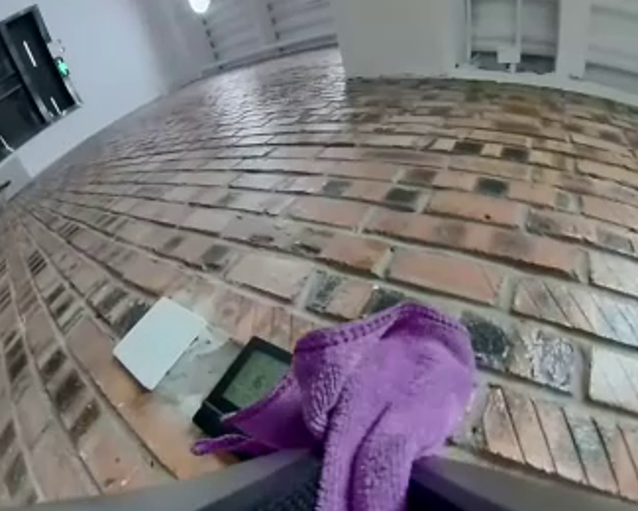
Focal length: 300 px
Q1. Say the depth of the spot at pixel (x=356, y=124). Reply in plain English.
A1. Approximately 652 mm.

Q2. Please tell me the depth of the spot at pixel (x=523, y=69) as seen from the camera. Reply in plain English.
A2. The camera is 883 mm from the spot at pixel (x=523, y=69).

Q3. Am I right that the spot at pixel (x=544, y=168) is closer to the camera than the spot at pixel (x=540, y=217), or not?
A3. Nope.

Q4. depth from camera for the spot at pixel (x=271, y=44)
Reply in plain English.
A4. 4450 mm.

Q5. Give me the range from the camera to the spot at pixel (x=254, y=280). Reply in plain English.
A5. Around 335 mm.

